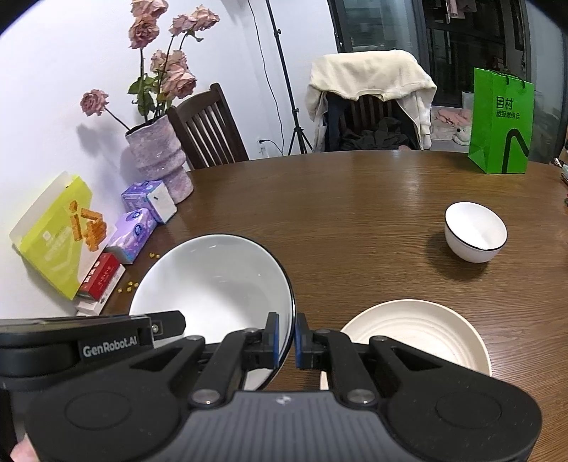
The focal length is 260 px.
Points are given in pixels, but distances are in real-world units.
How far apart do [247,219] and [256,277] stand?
409 millimetres

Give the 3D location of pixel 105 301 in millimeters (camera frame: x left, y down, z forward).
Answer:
(392, 96, 477)

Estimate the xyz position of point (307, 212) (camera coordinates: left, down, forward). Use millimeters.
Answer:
(-47, -91, 540)

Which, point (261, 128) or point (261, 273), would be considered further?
point (261, 128)

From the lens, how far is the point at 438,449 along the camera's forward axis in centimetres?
3.3

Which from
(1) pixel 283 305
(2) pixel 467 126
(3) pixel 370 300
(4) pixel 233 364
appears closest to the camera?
(4) pixel 233 364

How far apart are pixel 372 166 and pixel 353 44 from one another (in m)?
1.57

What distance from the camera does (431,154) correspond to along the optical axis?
2.074 ft

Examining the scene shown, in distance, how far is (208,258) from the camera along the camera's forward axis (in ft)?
0.59

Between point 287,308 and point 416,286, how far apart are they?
0.971ft

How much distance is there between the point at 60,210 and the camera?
38.6cm

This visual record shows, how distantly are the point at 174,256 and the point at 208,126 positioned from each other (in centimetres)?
104.1

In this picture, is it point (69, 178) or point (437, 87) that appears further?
point (437, 87)

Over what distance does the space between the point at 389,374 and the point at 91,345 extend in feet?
0.37

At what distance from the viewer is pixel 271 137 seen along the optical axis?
1.77 metres

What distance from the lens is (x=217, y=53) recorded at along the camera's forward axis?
104.9cm

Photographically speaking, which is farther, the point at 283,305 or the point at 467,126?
the point at 467,126

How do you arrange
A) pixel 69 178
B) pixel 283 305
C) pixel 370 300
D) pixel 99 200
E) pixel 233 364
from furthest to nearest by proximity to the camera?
pixel 99 200
pixel 69 178
pixel 370 300
pixel 283 305
pixel 233 364

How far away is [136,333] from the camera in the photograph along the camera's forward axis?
115mm

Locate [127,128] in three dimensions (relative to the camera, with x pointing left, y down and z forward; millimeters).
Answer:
(456, -372, 602)

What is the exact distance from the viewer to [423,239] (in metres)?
0.42

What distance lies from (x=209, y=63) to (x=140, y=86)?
85.5cm

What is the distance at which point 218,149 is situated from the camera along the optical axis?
1.08 m
